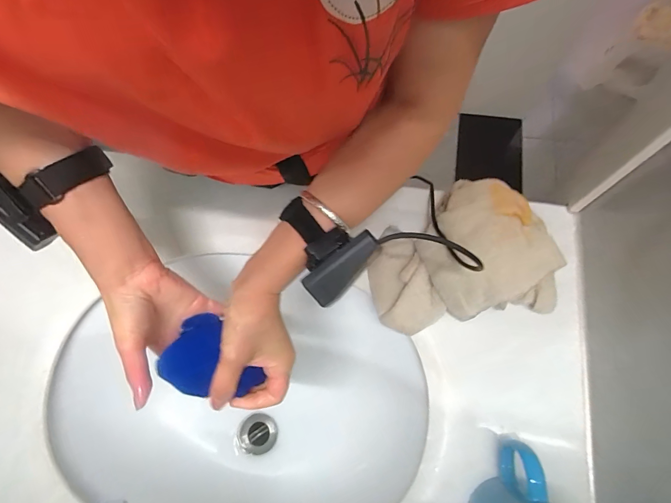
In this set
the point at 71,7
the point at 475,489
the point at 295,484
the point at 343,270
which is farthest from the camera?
the point at 295,484

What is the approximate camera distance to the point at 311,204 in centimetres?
29.6

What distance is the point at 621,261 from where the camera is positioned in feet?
1.341

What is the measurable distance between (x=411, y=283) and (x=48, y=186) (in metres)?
0.361

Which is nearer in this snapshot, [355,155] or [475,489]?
[355,155]

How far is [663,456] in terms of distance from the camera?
320 mm

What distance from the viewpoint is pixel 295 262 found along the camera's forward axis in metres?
0.296

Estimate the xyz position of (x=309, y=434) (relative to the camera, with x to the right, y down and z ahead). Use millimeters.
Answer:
(-40, 288, 528)

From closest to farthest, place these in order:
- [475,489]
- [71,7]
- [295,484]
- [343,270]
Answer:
1. [71,7]
2. [343,270]
3. [475,489]
4. [295,484]

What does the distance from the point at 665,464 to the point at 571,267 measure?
0.215m

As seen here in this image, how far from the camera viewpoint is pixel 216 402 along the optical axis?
0.296 m

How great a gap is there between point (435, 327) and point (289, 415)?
11.46 inches

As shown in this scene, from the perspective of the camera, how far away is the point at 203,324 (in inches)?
12.90

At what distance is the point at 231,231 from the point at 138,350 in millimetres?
218

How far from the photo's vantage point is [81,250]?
0.310m

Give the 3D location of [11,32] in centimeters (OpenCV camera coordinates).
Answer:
(-13.3, -9.0, 14.7)

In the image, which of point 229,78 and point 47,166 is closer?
point 229,78

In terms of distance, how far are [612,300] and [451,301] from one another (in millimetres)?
199

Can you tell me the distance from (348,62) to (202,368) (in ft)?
0.908

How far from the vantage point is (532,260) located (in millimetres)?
370

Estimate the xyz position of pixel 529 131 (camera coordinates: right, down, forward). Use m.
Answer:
(0.851, -0.520, 1.480)

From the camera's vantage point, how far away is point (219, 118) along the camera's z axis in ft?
0.689

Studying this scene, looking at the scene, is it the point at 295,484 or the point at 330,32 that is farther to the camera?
the point at 295,484
